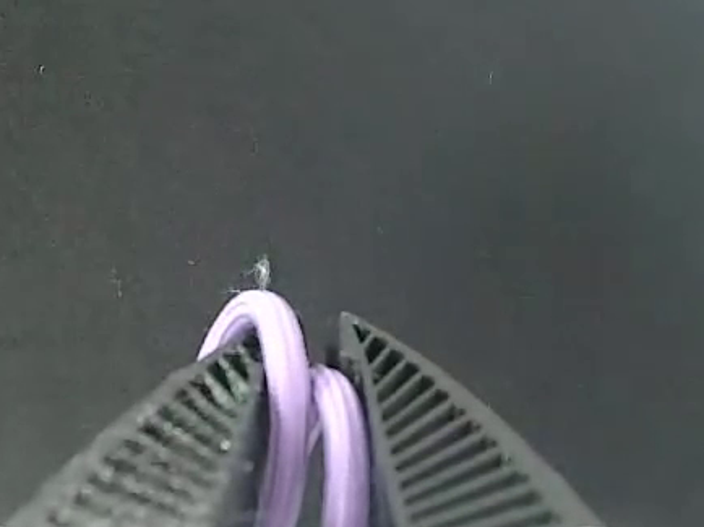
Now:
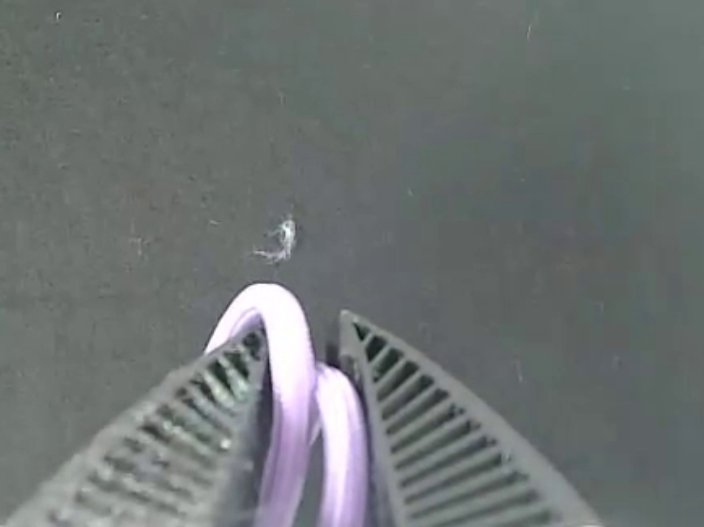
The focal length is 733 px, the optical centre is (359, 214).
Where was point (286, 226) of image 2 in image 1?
[261, 265]
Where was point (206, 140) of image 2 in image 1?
[184, 184]
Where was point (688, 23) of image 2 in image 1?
[639, 65]
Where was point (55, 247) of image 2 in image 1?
[37, 290]
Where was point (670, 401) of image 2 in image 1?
[634, 425]
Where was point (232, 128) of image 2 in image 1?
[209, 172]
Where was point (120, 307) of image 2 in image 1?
[100, 346]
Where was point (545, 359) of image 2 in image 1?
[513, 387]
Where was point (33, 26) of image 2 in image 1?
[17, 79]
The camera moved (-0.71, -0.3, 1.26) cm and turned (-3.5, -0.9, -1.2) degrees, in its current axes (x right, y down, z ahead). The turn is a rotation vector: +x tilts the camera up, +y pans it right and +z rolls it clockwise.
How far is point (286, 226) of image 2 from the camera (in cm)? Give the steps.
In image 1: (261, 265)
Lens distortion: small
Corrected for the turn = (261, 265) rotated by (3.5, 0.9, 1.2) degrees = (272, 218)
Shift in x = 272 − 286 = -14 px
Pixels from centre = 272 − 359 = -87 px
Depth = (focal length × move right − pixels from centre × move ahead) ÷ shift = (733 × (-0.71) − (-87) × 1.26) ÷ (-14) = (-520.43 − (-109.62)) ÷ (-14) = -410.81 ÷ (-14) = 29.3 cm
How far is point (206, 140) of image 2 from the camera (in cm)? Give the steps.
In image 1: (184, 184)
Lens distortion: small
Corrected for the turn = (184, 184) rotated by (3.5, 0.9, 1.2) degrees = (197, 136)
Shift in x = 197 − 206 = -9 px, too small to triangulate
Depth by eye ≈ 29.3 cm
